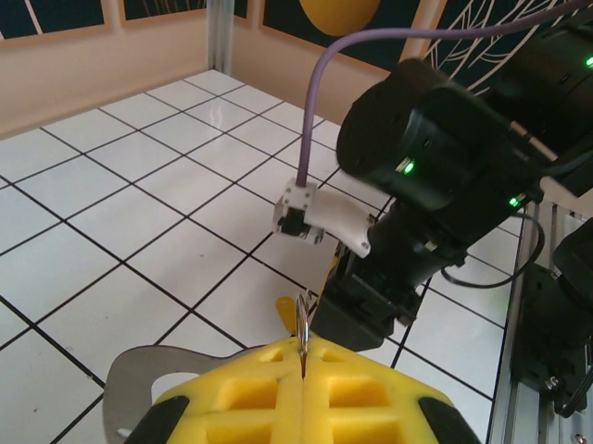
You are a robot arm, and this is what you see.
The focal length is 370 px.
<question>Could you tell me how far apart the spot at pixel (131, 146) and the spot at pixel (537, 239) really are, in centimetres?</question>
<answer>Somewhere around 64.7 cm.</answer>
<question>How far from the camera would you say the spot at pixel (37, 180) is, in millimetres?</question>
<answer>Looks like 472 mm.</answer>
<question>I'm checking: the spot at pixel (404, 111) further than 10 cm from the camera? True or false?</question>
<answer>True</answer>
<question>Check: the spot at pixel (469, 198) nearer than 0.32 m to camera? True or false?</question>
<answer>True</answer>
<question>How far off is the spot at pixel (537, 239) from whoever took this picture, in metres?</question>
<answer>0.567 m.</answer>
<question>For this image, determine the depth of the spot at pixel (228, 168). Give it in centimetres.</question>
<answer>The depth is 56.4 cm.</answer>
